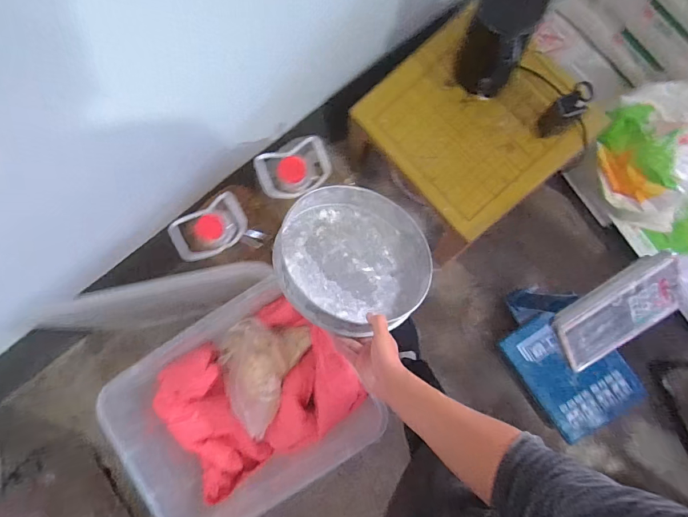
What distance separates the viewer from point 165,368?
1.137 m

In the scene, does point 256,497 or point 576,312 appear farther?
point 256,497

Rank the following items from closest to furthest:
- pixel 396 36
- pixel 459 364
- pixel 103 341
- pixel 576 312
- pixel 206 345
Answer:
1. pixel 576 312
2. pixel 396 36
3. pixel 206 345
4. pixel 459 364
5. pixel 103 341

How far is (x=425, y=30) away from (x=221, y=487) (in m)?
1.481

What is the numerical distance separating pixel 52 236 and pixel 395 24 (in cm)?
117.6

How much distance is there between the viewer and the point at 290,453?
45.38 inches

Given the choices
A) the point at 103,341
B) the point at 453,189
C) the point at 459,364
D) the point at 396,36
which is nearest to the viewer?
the point at 453,189

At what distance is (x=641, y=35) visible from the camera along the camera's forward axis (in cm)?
104.3

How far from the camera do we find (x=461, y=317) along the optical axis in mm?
1368

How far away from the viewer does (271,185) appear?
916 millimetres

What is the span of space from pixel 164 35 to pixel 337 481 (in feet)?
5.079

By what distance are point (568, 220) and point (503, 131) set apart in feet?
1.916

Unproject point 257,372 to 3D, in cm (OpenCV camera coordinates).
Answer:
(-24.4, 32.8, 108.2)

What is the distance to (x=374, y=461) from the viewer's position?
1.377 metres

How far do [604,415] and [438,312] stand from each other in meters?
0.619

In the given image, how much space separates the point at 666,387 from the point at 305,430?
120.7cm

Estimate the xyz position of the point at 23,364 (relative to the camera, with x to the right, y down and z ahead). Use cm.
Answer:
(-125.5, 41.6, 151.3)

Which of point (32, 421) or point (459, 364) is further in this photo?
point (32, 421)

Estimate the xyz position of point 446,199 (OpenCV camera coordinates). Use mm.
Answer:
(258, -147, 938)

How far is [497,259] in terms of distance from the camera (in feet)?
4.306

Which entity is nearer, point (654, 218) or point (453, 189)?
point (453, 189)

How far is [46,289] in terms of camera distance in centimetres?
122.6

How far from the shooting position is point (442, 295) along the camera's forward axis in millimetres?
1381
